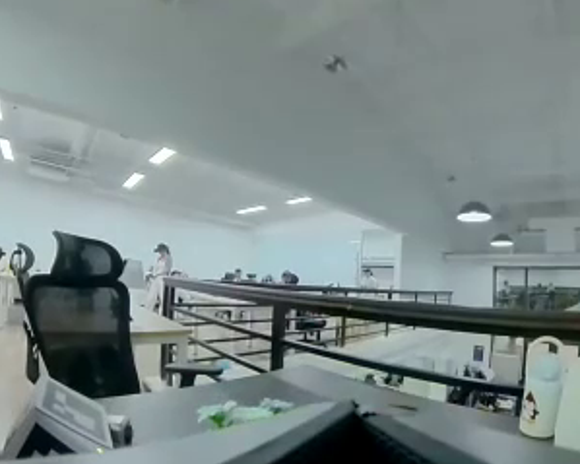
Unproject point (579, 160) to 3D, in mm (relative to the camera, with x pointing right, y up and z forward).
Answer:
(4678, 1334, 3346)

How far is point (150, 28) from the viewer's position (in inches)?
92.77

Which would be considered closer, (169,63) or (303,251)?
(169,63)

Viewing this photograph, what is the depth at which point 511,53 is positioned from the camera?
2.30 meters

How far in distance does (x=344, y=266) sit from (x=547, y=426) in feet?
19.34

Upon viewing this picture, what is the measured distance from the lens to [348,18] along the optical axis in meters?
2.48

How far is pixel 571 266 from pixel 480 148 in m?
3.93

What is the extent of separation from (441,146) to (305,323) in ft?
11.51

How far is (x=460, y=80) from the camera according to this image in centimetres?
292.2

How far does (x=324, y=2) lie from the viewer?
2.37 meters

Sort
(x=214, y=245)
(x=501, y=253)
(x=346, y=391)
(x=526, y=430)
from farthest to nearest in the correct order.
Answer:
(x=214, y=245)
(x=501, y=253)
(x=346, y=391)
(x=526, y=430)

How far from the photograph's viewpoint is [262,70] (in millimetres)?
3076

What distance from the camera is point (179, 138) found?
2.77 m

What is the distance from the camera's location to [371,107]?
3785 mm

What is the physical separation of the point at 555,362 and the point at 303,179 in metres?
3.47

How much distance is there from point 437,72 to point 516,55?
91.9 cm

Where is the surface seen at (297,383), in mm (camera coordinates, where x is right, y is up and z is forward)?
(11, -480, 865)

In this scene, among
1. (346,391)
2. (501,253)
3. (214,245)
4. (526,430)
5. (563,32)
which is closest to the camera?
(526,430)

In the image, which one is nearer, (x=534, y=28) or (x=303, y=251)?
(x=534, y=28)

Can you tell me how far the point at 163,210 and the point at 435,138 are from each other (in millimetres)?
6429

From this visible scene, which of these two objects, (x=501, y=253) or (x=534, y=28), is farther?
(x=501, y=253)

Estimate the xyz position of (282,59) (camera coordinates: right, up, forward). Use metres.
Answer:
(-0.147, 1.972, 3.160)

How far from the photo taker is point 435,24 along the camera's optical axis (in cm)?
231.8
